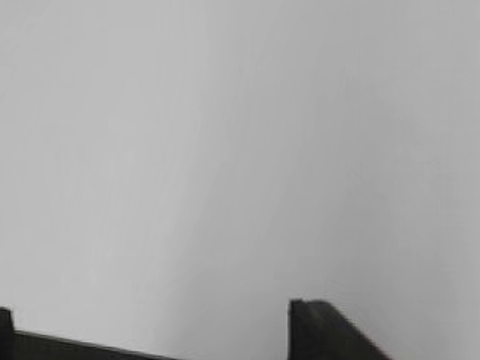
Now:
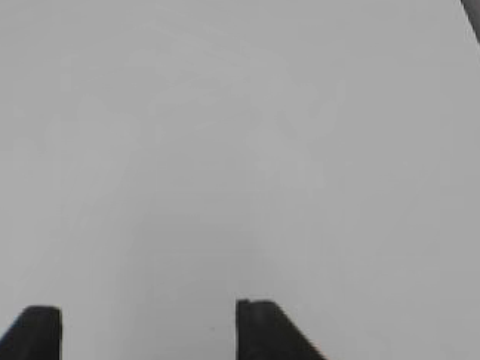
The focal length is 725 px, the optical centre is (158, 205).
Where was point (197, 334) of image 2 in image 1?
[356, 225]
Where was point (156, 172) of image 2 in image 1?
[344, 30]
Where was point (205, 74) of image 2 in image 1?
out of view
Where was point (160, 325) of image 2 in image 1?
[318, 208]
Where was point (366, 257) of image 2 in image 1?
out of view
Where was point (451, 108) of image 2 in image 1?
out of view
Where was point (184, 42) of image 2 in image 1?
out of view
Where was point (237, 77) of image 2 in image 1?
out of view
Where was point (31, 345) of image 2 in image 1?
on the gripper
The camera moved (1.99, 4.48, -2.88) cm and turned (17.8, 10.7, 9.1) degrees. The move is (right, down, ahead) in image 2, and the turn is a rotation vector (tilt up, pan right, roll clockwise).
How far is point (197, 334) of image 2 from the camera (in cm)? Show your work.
In image 1: (356, 225)
Lens distortion: small
Corrected for the turn = (356, 225) rotated by (-17.8, -10.7, -9.1) degrees = (241, 433)
Disparity in y = 433 - 334 = 99 px
Pixels from centre = 433 - 205 = 228 px
Depth = (focal length * move down - pixels from centre * move ahead) / disparity = (725 * 4.48 - 228 * (-2.88)) / 99 = (3248 - (-656.64)) / 99 = 3904.64 / 99 = 39.4 cm
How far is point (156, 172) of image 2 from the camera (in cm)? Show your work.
In image 1: (344, 30)
Lens distortion: small
Corrected for the turn = (344, 30) rotated by (-17.8, -10.7, -9.1) degrees = (190, 245)
Disparity in y = 245 - 172 = 73 px
Pixels from centre = 245 - 205 = 40 px
Depth = (focal length * move down - pixels from centre * move ahead) / disparity = (725 * 4.48 - 40 * (-2.88)) / 73 = (3248 - (-115.2)) / 73 = 3363.2 / 73 = 46.1 cm
